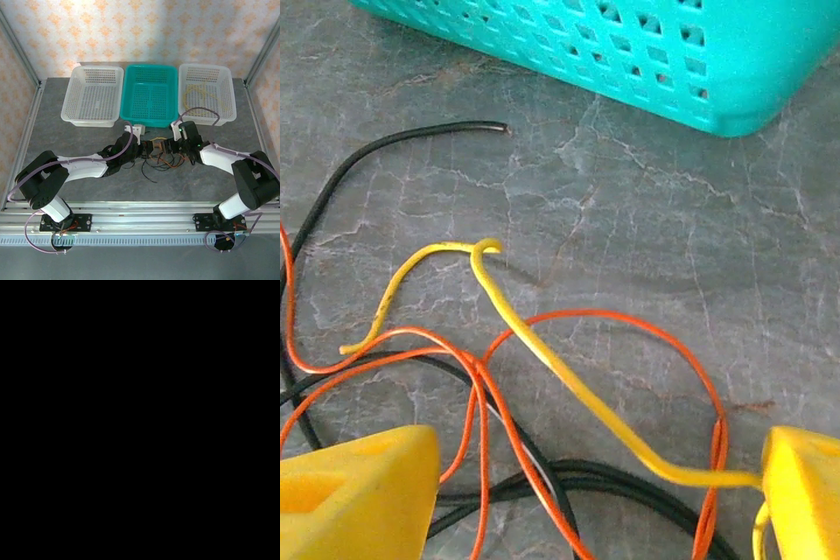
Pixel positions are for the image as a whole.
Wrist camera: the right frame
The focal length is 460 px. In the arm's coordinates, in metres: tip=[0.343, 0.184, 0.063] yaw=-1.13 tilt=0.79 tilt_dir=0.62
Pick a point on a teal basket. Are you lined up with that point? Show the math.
Teal basket: at (607, 35)
Going straight down, the gripper lands at: (628, 442)
Gap right in the picture ≈ 0.004 m
Gap up in the picture ≈ 0.101 m
Picture right, in the arm's axes = (cos(yaw), sin(yaw)) = (cos(-1.13), sin(-1.13)) = (0.427, -0.904)
Picture up, in the arm's axes = (-sin(yaw), cos(yaw)) = (0.904, 0.427)
Move = gap right · picture right + gap up · picture up = 0.004 · (0.427, -0.904) + 0.101 · (0.904, 0.427) = (0.093, 0.040) m
Goal = tip + move = (0.343, 0.184) + (0.093, 0.040) = (0.436, 0.224) m
Length of the move = √(0.093² + 0.040²) = 0.101 m
Lined up (within 0.02 m)? 0.101 ≥ 0.02, so no
